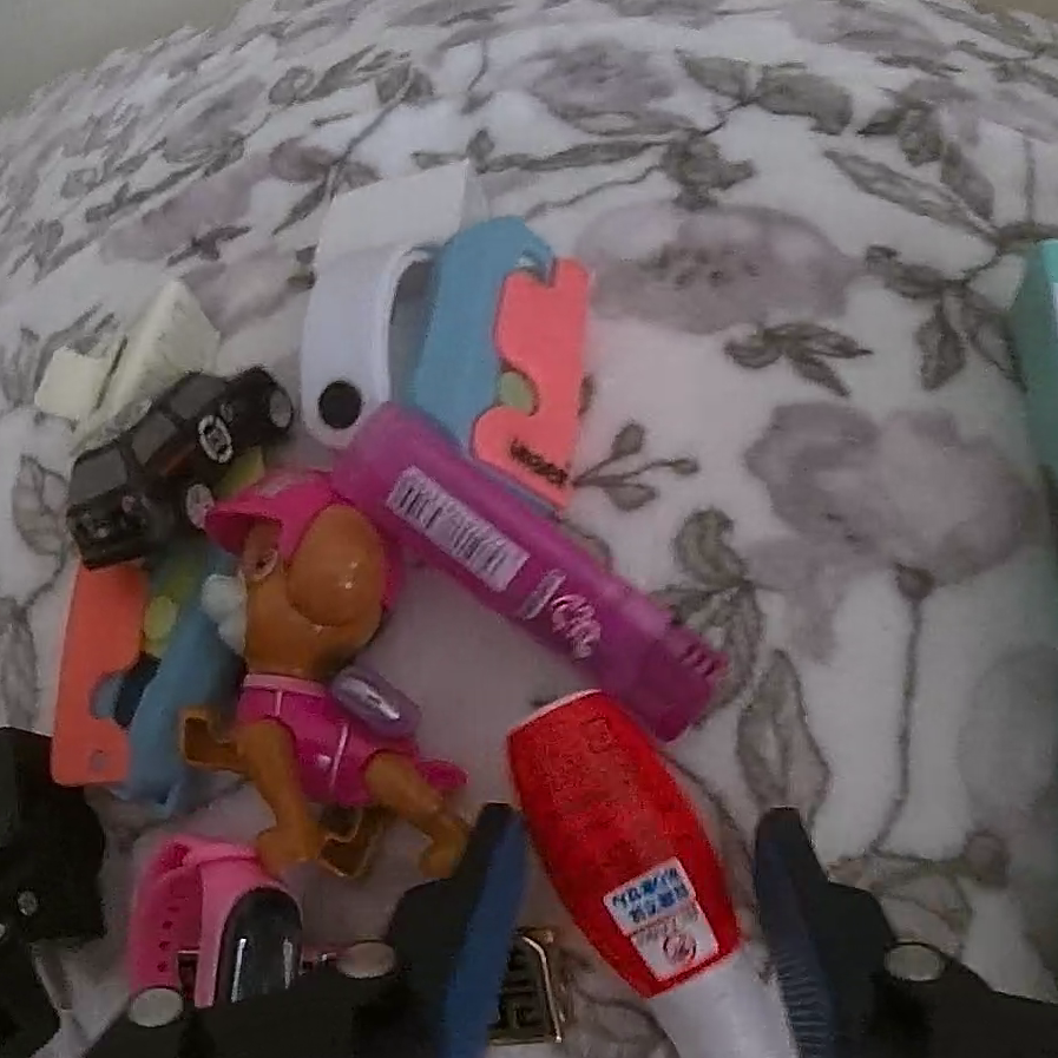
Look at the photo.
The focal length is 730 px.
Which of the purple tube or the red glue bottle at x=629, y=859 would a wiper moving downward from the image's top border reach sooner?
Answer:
the purple tube
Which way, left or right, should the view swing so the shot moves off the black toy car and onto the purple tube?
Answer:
right
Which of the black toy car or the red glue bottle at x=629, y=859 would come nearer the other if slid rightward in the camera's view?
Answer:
the black toy car
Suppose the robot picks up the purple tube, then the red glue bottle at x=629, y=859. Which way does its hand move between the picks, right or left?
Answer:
right
